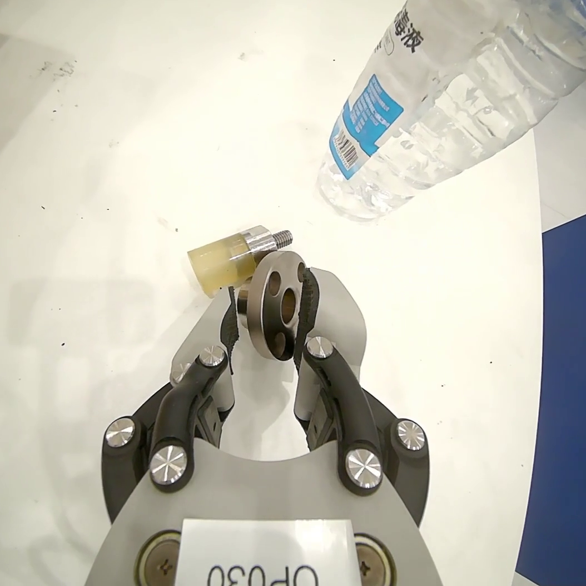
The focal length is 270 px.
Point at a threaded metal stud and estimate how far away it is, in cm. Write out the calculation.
Pixel: (230, 257)
Endpoints: (195, 275), (292, 239)
Size in pixels = √((292 - 195)² + (275 - 239)²) = 103 px
True size ≈ 6.0 cm
Distance from the camera = focal length × true size / size in pixels = 270 × 6.0 / 103 = 15.7 cm
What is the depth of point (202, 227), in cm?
17.3
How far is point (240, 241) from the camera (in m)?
0.149
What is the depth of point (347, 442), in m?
0.067
